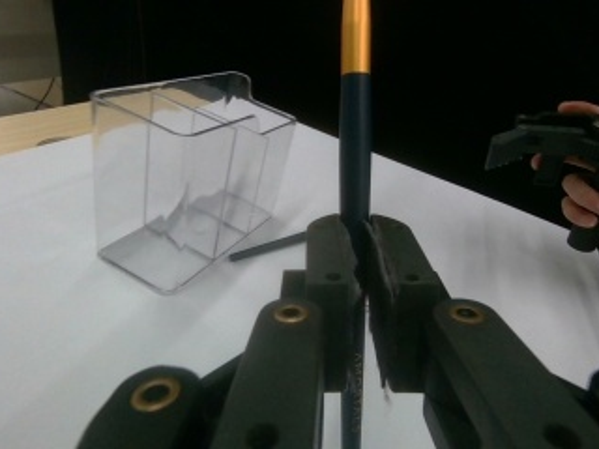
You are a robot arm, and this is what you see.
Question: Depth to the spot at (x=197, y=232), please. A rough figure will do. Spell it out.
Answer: twenty-three centimetres

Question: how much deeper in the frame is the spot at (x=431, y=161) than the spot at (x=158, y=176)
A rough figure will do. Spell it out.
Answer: sixty-four centimetres

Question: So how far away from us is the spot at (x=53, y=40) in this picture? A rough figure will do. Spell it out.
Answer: one hundred forty-eight centimetres

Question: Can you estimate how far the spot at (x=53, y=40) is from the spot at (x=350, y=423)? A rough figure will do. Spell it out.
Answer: one hundred seventy-eight centimetres

